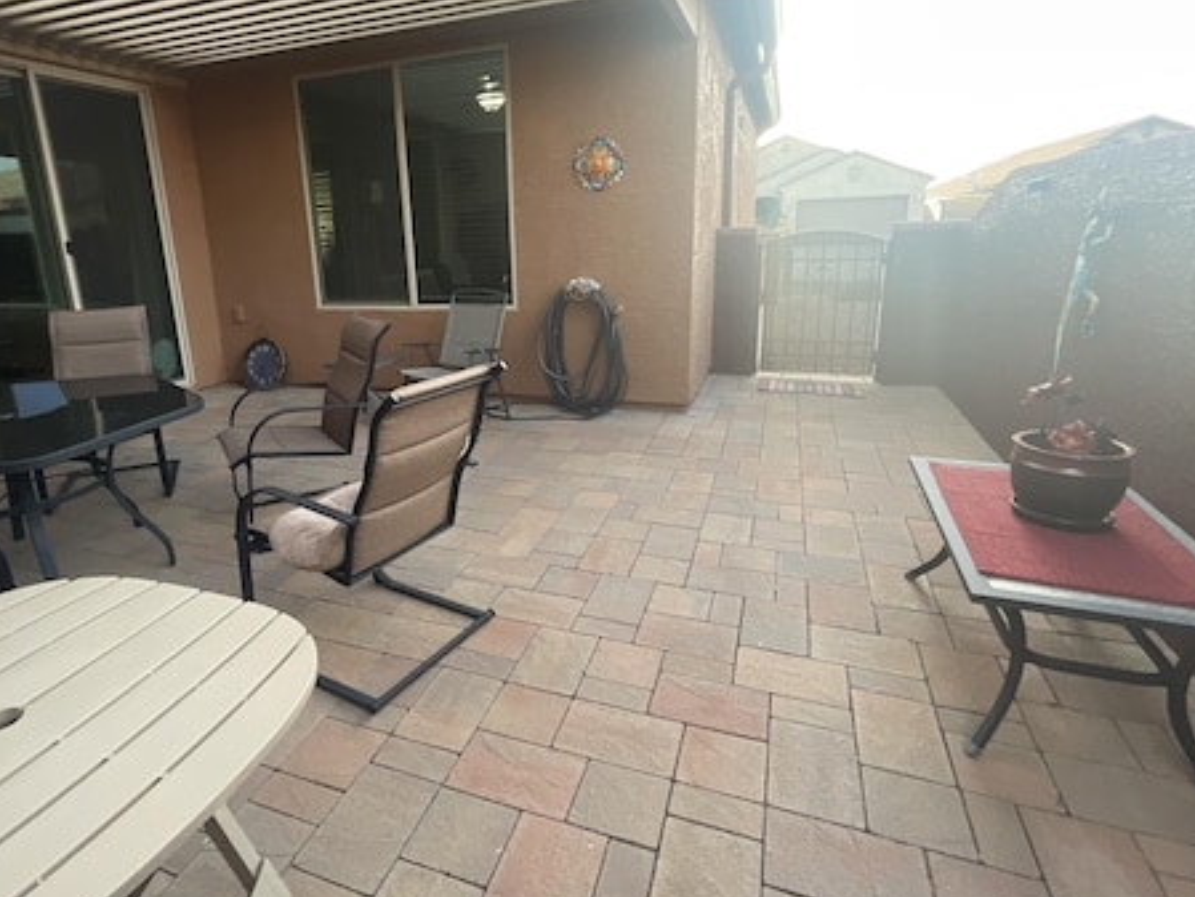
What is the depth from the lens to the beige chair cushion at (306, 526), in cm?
192.2
